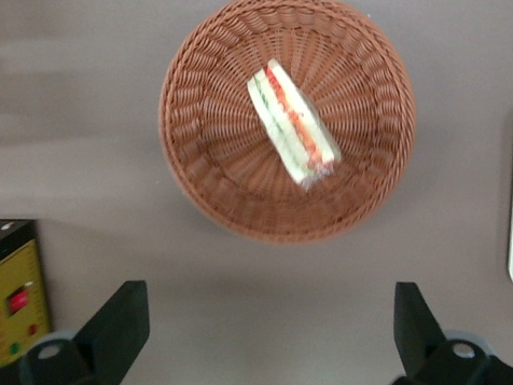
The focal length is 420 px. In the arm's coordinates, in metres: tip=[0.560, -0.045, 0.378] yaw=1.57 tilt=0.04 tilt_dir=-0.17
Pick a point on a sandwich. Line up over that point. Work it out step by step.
Sandwich: pixel (293, 124)
Spot straight below the gripper: (294, 151)
Offset right in the image ≈ -0.001 m
Offset up in the image ≈ 0.025 m
Image right, in the arm's axes = (cos(yaw), sin(yaw)) = (cos(1.57), sin(1.57)) = (0.001, 1.000)
Image up, in the arm's axes = (-sin(yaw), cos(yaw)) = (-1.000, 0.001)
Move = offset right × image right + offset up × image up = -0.001 × (0.001, 1.000) + 0.025 × (-1.000, 0.001) = (-0.025, -0.001) m
New position = tip + move = (0.560, -0.045) + (-0.025, -0.001) = (0.535, -0.046) m
Length of the move = √((-0.025)² + (-0.001)²) = 0.025 m
Lined up before the move (within 0.02 m)? 0.025 ≥ 0.02, so no
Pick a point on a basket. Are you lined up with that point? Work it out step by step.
Basket: pixel (207, 181)
Spot straight below the gripper: (294, 151)
Offset right in the image ≈ -0.112 m
Offset up in the image ≈ -0.055 m
Image right, in the arm's axes = (cos(yaw), sin(yaw)) = (cos(1.57), sin(1.57)) = (0.001, 1.000)
Image up, in the arm's axes = (-sin(yaw), cos(yaw)) = (-1.000, 0.001)
Move = offset right × image right + offset up × image up = -0.112 × (0.001, 1.000) + (-0.055) × (-1.000, 0.001) = (0.055, -0.112) m
New position = tip + move = (0.560, -0.045) + (0.055, -0.112) = (0.615, -0.157) m
Length of the move = √(0.055² + (-0.112)²) = 0.125 m
Lined up (within 0.02 m)? 0.125 ≥ 0.02, so no
